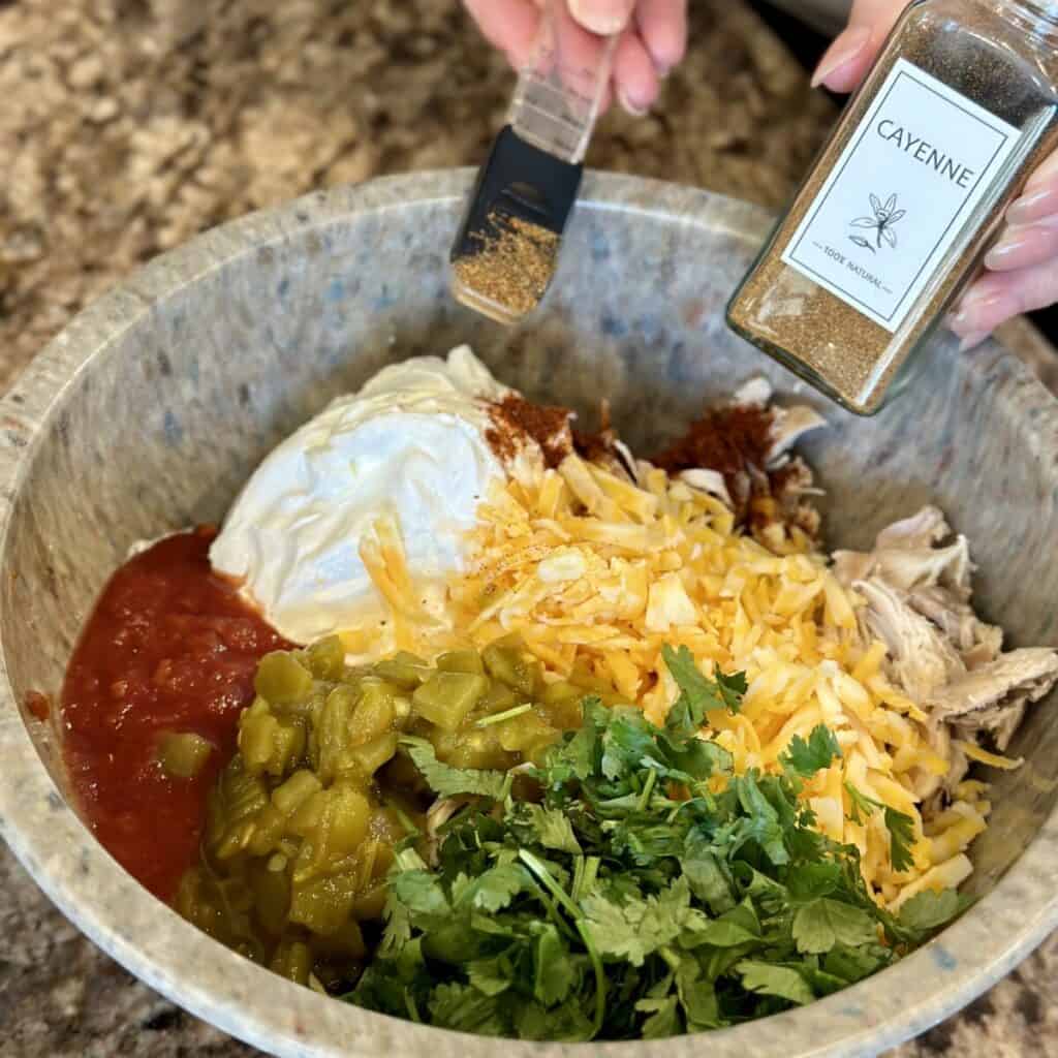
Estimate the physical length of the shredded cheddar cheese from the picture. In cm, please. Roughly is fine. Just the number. 16
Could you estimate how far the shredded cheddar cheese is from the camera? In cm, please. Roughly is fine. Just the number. 49
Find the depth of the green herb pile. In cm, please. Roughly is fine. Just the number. 42
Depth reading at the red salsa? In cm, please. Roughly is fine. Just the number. 48
